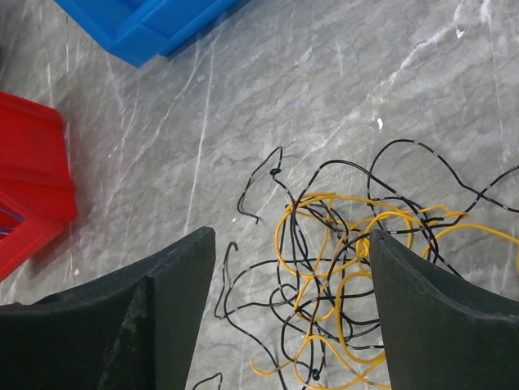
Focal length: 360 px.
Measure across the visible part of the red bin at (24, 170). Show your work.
Physical size ≈ 18.1 cm
Edges: (13, 95), (13, 270)
Size in pixels = 270 − 95 = 175 px
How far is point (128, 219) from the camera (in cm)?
33.1
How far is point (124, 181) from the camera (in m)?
0.344
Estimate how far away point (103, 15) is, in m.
0.293
